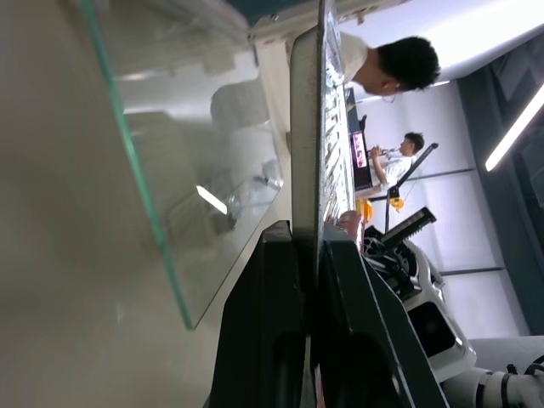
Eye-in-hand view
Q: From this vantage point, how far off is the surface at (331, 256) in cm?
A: Roughly 7.0 cm.
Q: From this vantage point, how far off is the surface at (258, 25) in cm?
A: Roughly 30.6 cm.
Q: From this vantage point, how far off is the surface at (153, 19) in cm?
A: Roughly 17.8 cm.
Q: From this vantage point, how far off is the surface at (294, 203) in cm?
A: Roughly 7.2 cm.
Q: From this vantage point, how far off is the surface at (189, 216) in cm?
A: Roughly 19.2 cm.
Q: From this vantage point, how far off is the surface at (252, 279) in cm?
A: Roughly 6.8 cm.
